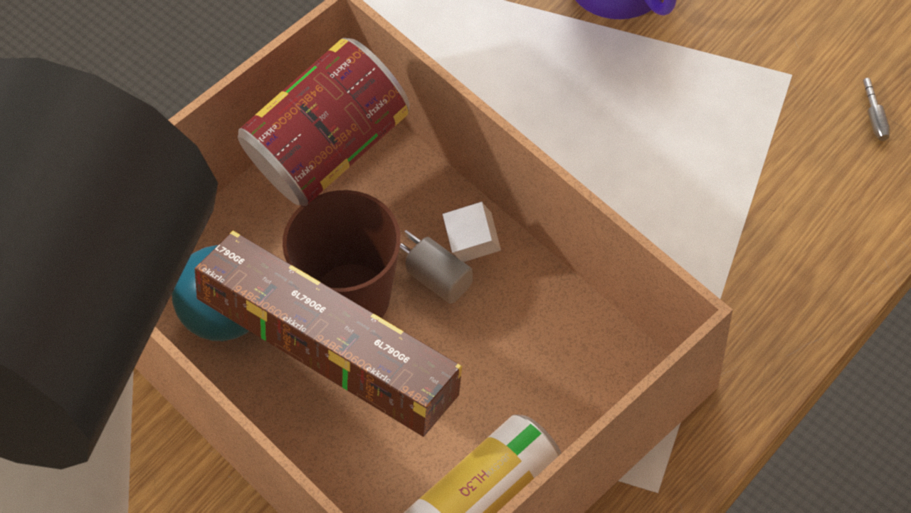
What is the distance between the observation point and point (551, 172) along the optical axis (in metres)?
1.408

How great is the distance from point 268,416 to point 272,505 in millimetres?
72

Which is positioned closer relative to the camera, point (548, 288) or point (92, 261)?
point (92, 261)

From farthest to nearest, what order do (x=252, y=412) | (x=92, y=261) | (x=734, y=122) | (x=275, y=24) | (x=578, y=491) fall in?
(x=275, y=24)
(x=734, y=122)
(x=252, y=412)
(x=578, y=491)
(x=92, y=261)

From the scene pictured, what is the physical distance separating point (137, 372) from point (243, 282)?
14.8 centimetres

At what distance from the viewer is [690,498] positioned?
55.23 inches

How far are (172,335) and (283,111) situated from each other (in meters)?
0.206

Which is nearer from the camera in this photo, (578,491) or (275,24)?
(578,491)

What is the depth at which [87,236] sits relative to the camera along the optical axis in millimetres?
693

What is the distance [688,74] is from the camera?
5.215 feet

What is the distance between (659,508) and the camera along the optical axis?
140.0 cm

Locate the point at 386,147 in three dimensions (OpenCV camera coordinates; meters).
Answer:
(-0.056, -0.088, 1.560)

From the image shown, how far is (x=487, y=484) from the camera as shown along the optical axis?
1.353 m

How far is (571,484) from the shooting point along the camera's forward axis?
1331mm

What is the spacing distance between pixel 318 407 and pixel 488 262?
0.176 meters

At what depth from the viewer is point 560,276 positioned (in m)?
1.495

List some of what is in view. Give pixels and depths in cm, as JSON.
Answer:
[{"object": "plug", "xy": [876, 113], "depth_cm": 154.9}, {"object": "can", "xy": [324, 121], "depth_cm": 139.2}]

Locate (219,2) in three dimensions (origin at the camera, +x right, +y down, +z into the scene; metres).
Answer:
(-0.342, -0.368, 2.819)
